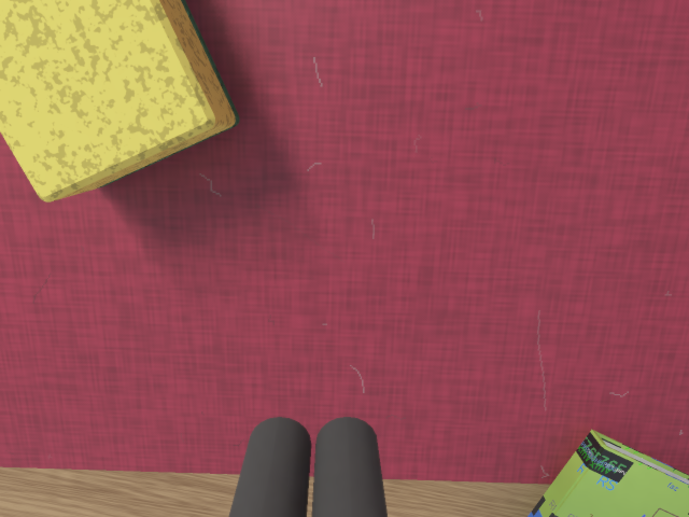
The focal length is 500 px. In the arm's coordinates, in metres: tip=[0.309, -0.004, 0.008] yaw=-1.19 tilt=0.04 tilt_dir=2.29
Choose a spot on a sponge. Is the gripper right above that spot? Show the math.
Sponge: pixel (103, 89)
Spot straight below the gripper: (332, 283)
Gap right in the picture: about -0.067 m
Gap up in the picture: about 0.073 m
Picture right, in the arm's axes = (cos(yaw), sin(yaw)) = (cos(-1.19), sin(-1.19)) = (0.372, -0.928)
Picture up, in the arm's axes = (-sin(yaw), cos(yaw)) = (0.928, 0.372)
Move = gap right * picture right + gap up * picture up = -0.067 * (0.372, -0.928) + 0.073 * (0.928, 0.372) = (0.043, 0.089) m
New position = tip + move = (0.309, -0.004) + (0.043, 0.089) = (0.352, 0.085) m
Distance to move = sqrt(0.043^2 + 0.089^2) = 0.099 m
Lined up (within 0.02 m)? 0.099 >= 0.02, so no
